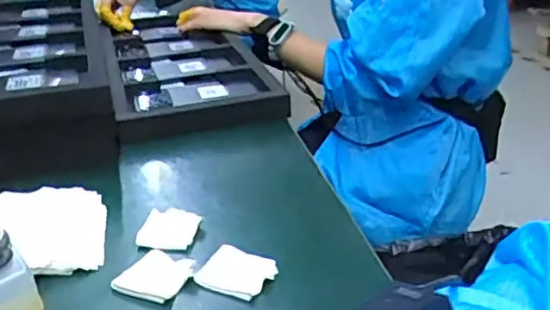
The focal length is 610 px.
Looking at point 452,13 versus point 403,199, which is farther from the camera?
point 403,199

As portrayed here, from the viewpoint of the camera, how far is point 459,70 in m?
0.86

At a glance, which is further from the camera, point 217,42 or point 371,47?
point 217,42

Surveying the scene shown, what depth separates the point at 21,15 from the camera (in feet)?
3.02

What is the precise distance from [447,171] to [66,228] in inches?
23.18

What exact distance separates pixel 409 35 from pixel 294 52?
0.20m

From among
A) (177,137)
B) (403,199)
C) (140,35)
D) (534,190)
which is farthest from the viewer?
(534,190)

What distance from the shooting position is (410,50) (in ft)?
2.68

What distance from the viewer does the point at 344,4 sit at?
2.914 feet

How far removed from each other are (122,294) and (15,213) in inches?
6.42

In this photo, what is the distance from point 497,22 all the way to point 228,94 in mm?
395

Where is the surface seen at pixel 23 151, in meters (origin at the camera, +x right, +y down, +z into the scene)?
(-0.279, -0.004, 0.669)

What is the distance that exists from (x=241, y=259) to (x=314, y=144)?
0.62 metres

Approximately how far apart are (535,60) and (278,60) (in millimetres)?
1682

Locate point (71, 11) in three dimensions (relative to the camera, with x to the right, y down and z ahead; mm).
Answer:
(-311, -218, 922)

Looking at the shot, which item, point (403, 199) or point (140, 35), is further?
point (140, 35)

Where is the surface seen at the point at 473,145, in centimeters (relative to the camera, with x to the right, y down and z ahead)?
(31.3, -1.5, 96.2)

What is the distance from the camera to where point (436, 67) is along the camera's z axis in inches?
33.08

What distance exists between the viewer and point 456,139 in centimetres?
93.6

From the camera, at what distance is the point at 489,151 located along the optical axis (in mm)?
1043

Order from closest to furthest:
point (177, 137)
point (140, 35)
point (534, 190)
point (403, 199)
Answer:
point (177, 137)
point (403, 199)
point (140, 35)
point (534, 190)

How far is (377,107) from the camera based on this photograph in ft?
3.03

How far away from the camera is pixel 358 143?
3.110ft
